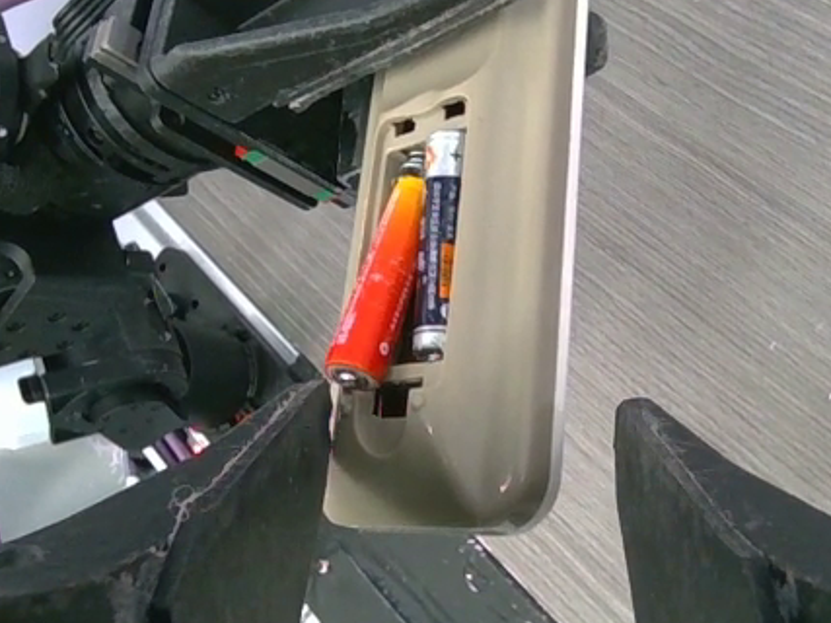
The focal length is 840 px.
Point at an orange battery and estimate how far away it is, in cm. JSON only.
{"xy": [378, 285], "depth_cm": 15.5}
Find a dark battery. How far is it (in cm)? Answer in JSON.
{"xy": [440, 246], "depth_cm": 15.6}
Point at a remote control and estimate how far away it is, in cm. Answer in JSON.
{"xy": [522, 294], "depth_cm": 14.4}
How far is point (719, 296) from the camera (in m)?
0.411
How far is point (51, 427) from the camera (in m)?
0.394
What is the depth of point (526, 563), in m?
0.435
